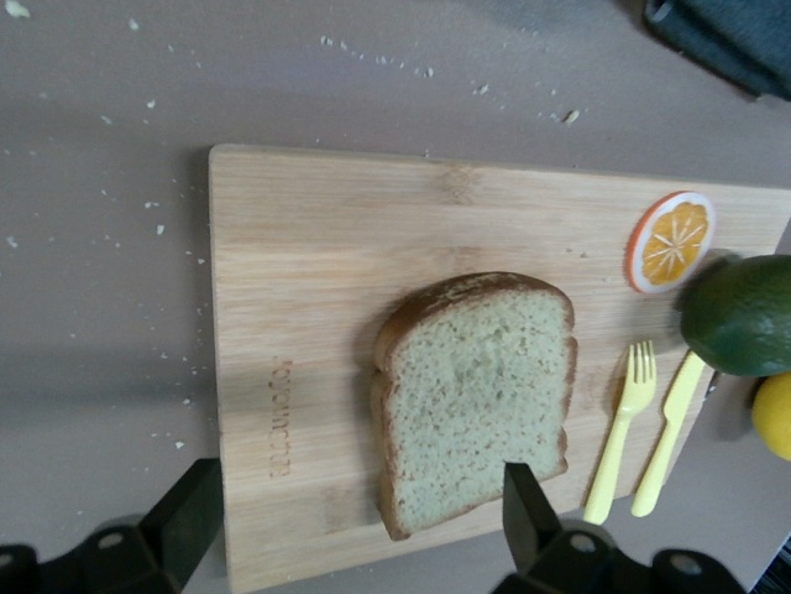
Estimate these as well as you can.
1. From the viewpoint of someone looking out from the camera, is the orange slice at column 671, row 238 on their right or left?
Right.
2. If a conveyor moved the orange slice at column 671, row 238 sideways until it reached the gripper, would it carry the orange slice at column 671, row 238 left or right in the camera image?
Left.
